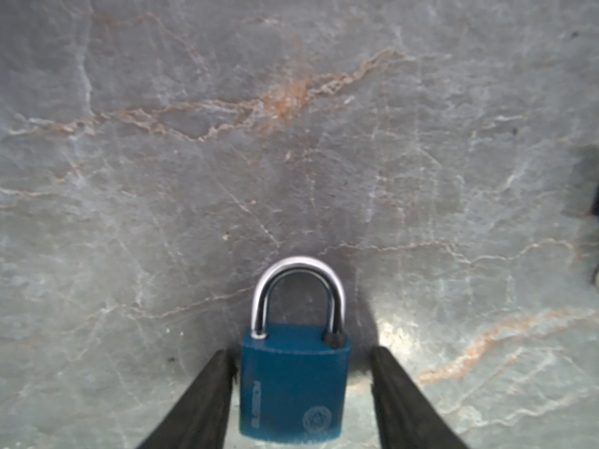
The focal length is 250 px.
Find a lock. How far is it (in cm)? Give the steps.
Pixel: (294, 357)
Edges: (242, 342), (349, 356)
Apparent size = sqrt((349 - 242)^2 + (356 - 342)^2) = 108 px
Physical size ≈ 3.6 cm
Distance = focal length * physical size / apparent size = 250 * 3.6 / 108 = 8.3 cm
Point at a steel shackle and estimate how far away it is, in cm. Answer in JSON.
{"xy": [298, 264], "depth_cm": 8.9}
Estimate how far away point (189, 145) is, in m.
0.083
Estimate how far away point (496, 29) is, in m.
0.078
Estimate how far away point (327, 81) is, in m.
0.080
